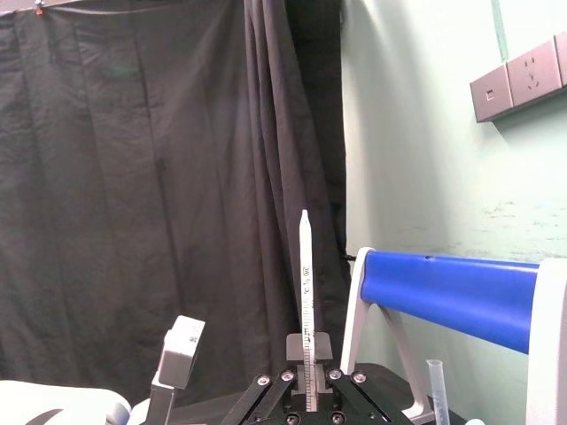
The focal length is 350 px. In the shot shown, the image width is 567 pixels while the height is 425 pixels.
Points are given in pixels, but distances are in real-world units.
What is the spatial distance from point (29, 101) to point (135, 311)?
79.4 centimetres

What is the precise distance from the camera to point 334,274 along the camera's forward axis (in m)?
0.92

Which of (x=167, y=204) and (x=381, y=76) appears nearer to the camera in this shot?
(x=381, y=76)

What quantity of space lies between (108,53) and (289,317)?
1058mm

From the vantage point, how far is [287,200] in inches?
36.34

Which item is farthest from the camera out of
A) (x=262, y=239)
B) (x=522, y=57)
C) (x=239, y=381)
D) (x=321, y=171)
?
(x=239, y=381)

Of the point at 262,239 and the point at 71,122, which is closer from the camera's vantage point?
the point at 262,239

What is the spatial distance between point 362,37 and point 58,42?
1024 millimetres

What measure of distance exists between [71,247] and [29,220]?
0.17 m

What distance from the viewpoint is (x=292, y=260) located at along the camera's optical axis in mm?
912

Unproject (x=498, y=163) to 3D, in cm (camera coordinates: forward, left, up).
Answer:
(72.4, -44.2, 11.5)

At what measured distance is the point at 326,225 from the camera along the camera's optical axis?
3.080ft

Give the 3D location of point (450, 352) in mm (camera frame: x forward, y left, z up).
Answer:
(911, -430, -355)

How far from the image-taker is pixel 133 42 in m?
1.18

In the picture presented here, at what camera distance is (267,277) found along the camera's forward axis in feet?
3.35

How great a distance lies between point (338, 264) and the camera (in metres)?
0.94

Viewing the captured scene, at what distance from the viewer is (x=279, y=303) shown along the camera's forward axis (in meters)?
1.01
